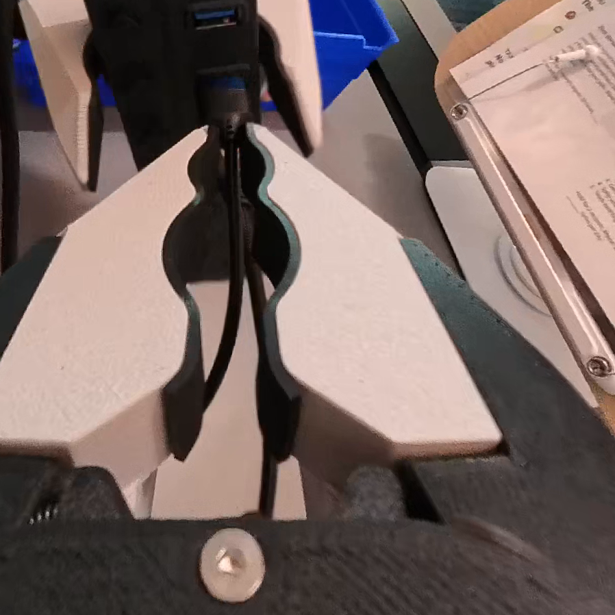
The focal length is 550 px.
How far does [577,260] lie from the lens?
0.372 meters

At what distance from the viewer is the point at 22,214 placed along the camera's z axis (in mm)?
336

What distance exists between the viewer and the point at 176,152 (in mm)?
111

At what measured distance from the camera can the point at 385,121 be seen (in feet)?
1.770

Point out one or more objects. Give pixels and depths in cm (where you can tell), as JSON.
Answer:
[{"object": "thin black cable", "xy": [235, 206]}, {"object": "black hub", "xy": [164, 14], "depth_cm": 12.6}]

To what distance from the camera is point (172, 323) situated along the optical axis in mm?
79

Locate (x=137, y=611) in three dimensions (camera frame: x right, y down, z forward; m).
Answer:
(-0.015, 0.025, 0.052)

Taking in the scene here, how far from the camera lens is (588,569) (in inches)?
2.53

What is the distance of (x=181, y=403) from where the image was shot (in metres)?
0.075

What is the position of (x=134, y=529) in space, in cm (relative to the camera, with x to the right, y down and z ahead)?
(-1.7, 2.0, 5.6)

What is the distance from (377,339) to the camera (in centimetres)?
8.1
